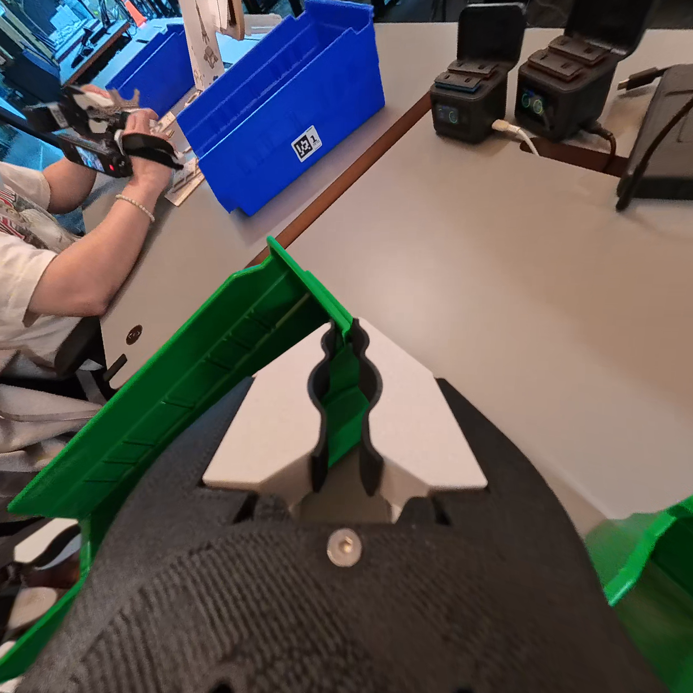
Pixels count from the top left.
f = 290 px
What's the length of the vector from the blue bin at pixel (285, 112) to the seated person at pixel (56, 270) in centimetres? 44.4 cm
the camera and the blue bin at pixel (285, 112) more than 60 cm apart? nope
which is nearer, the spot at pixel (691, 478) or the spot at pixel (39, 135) the spot at pixel (691, 478)
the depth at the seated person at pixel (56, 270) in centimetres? 47.5 cm
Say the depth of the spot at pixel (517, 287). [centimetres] 25.4 cm
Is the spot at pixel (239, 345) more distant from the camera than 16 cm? yep
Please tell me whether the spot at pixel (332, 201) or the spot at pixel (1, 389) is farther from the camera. the spot at pixel (1, 389)
